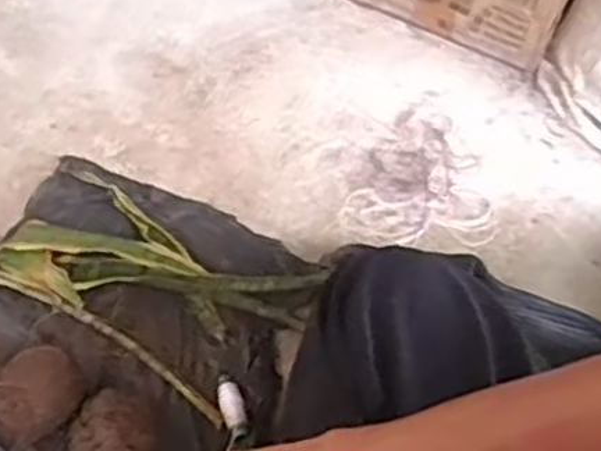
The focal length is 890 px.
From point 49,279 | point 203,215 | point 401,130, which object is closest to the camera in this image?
point 49,279

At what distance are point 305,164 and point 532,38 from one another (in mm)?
282

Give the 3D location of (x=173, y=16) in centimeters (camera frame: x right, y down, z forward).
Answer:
(-14.4, -23.6, 100.9)

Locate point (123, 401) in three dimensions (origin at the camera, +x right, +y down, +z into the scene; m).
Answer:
(-0.134, 0.133, 0.663)

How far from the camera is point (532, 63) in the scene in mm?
972

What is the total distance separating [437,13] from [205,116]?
0.286 m

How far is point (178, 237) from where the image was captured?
31.82 inches

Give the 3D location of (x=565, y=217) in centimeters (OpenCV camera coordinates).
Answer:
(25.2, -0.7, 87.0)

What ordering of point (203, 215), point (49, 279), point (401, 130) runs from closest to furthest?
point (49, 279) → point (203, 215) → point (401, 130)

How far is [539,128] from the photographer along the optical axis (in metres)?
0.939

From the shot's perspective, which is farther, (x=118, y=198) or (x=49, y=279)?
(x=118, y=198)

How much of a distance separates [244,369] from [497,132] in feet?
1.253

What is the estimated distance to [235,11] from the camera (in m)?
1.023

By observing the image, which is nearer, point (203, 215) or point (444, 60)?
point (203, 215)

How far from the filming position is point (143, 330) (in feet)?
2.425

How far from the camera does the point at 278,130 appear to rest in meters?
0.906

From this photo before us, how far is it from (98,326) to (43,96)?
0.305 meters

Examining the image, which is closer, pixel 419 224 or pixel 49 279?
pixel 49 279

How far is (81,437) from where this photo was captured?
2.091 feet

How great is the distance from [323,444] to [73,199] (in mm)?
399

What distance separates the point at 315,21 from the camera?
3.383ft

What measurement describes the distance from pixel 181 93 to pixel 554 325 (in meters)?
0.448

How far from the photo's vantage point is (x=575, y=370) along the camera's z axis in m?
0.462
